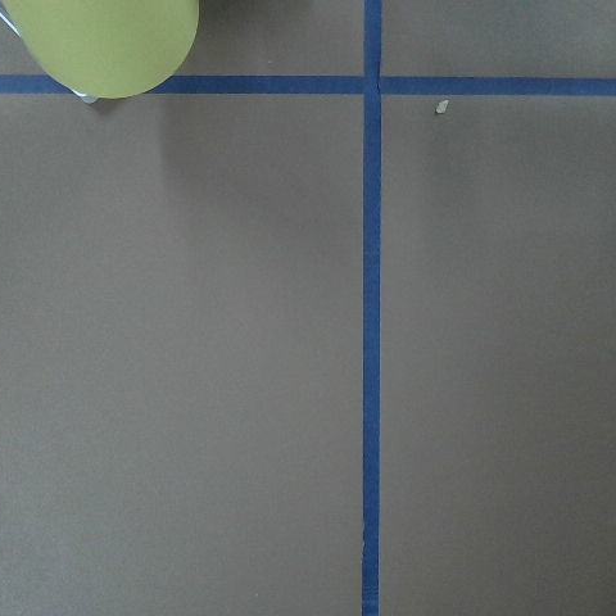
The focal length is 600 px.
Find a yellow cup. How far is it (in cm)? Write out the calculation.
Position in the image: (107, 48)
Endpoints: (28, 49), (189, 49)
Size in the image = 189 - 28 = 161 px
Physical size: about 6.3 cm
Depth = focal length * physical size / size in the image = 600 * 6.3 / 161 = 23.5 cm
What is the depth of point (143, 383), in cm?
33.9
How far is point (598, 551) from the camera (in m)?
0.36
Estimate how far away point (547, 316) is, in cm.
34.7
